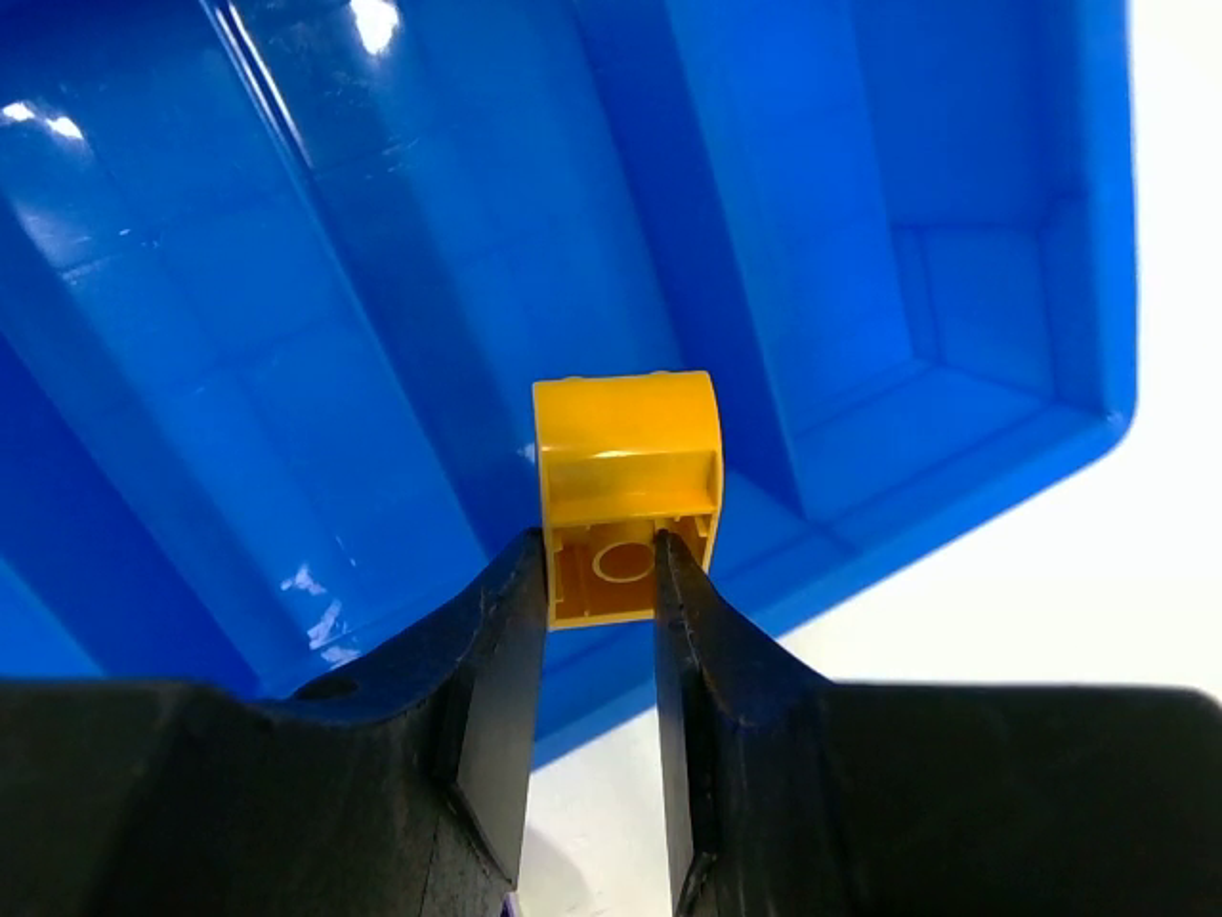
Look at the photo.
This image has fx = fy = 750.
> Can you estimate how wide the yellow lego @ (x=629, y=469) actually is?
3.2 centimetres
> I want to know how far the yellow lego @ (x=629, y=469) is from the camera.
12.8 centimetres
